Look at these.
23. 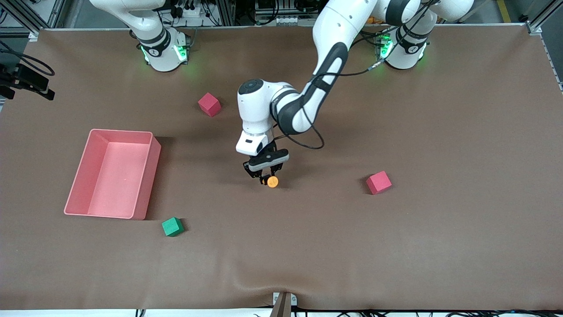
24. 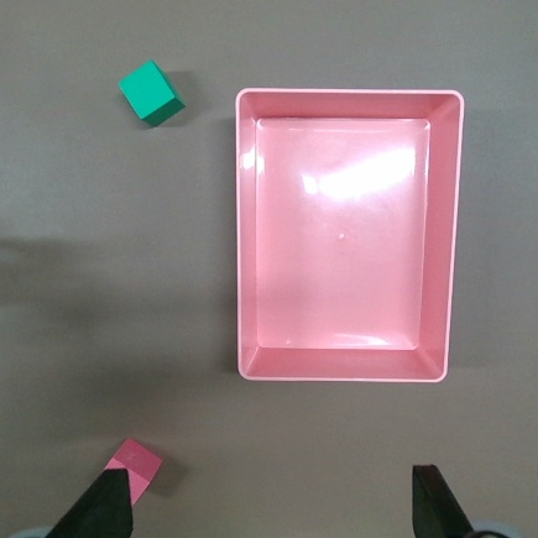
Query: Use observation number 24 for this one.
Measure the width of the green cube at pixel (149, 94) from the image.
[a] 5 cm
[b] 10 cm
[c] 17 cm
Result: a
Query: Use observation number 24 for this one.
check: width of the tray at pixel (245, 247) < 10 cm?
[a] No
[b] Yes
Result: a
